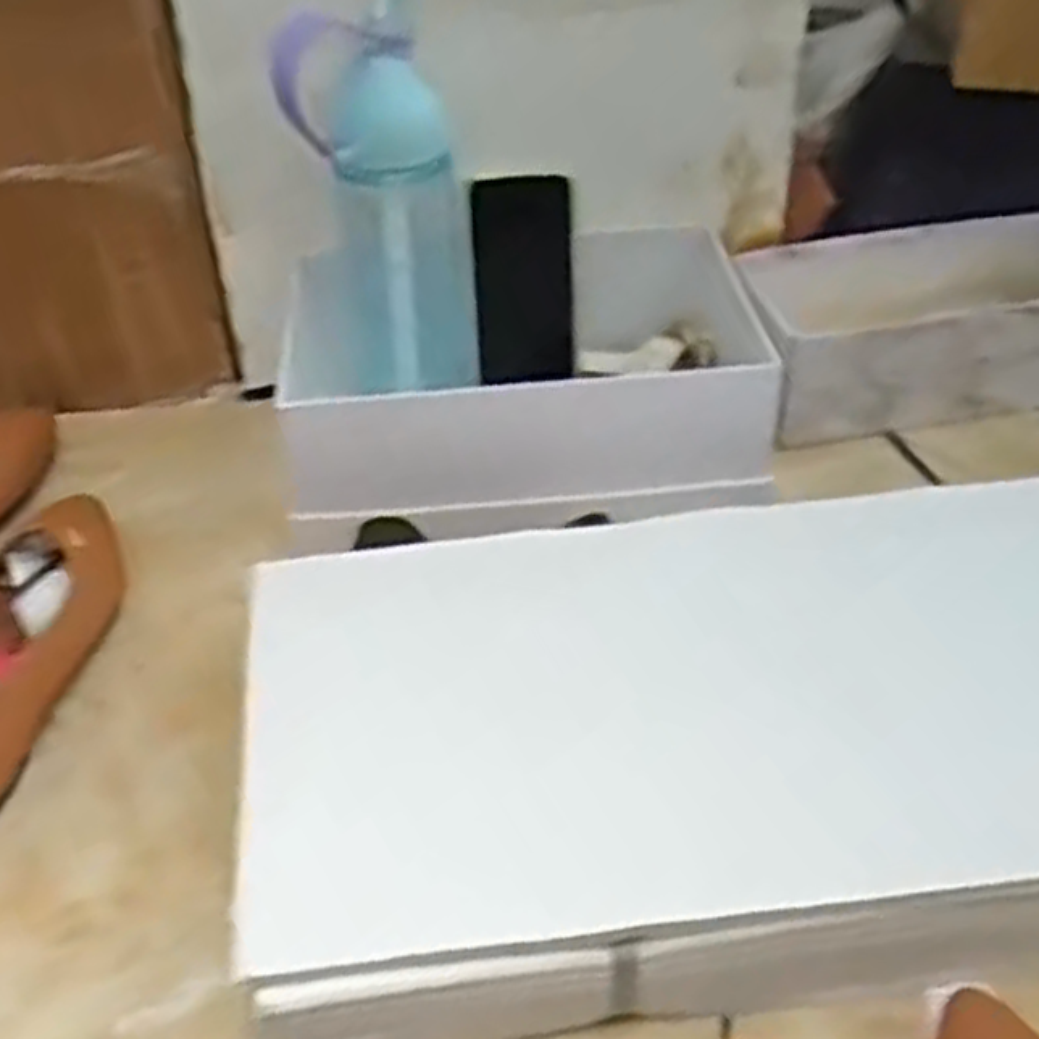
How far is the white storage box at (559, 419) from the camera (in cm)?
81.6
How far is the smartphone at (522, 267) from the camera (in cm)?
84.7
